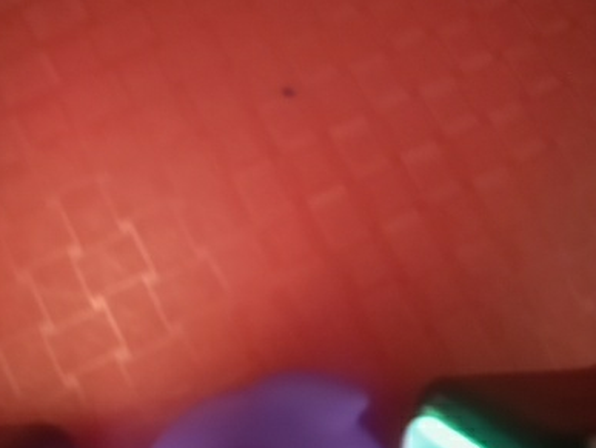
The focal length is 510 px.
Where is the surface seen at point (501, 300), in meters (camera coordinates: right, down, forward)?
(0.031, 0.012, 0.079)

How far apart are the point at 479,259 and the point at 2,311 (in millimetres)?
73

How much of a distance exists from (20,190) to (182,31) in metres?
0.036

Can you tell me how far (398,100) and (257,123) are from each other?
0.023 meters

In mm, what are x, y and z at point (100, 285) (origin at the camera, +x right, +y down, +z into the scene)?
(-29, 9, 73)

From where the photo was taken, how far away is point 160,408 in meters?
0.070

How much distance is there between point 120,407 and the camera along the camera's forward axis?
69 millimetres

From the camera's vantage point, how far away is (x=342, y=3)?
0.088 m

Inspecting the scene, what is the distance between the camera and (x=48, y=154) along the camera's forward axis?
0.077 meters

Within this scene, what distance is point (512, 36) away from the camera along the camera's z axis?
9.0 cm

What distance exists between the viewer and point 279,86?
0.083 metres

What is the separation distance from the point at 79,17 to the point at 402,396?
79 mm

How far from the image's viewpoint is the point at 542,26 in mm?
91

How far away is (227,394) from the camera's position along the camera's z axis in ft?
0.217

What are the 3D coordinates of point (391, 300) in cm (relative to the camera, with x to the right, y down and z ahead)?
(1.4, 1.2, 7.7)

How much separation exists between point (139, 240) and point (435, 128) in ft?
0.163

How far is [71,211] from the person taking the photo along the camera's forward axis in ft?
0.246
